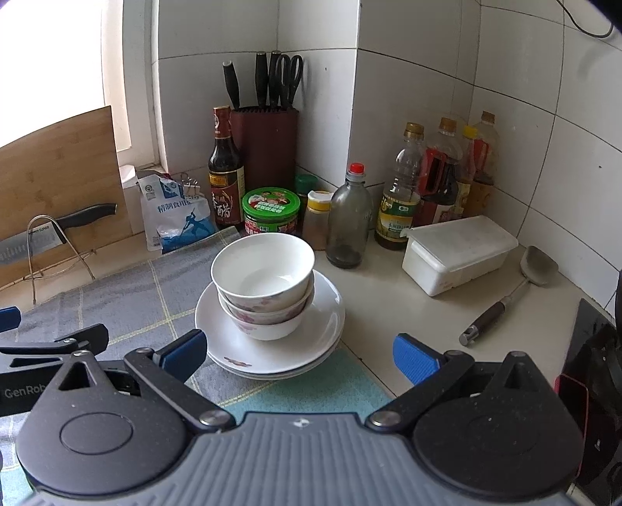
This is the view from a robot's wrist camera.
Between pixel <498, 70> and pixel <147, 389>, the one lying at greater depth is pixel <498, 70>.
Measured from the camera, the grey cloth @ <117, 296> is 403 millimetres away.
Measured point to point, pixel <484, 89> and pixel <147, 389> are 748 millimetres apart.
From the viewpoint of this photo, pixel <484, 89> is 471 millimetres away.
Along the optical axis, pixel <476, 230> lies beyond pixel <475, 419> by 373 millimetres.
